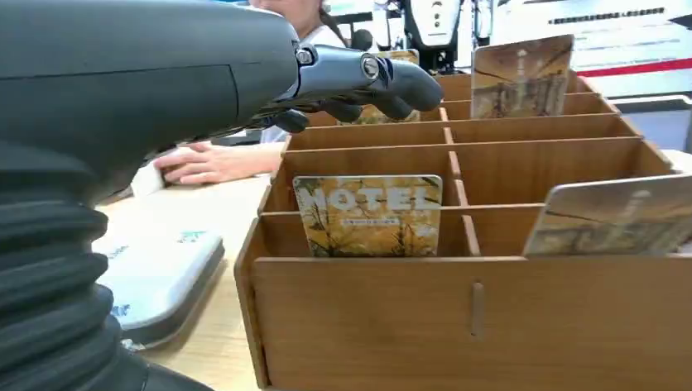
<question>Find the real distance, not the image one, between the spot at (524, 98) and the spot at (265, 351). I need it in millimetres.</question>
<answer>Just about 206 mm.</answer>
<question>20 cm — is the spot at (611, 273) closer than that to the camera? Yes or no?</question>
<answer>yes</answer>
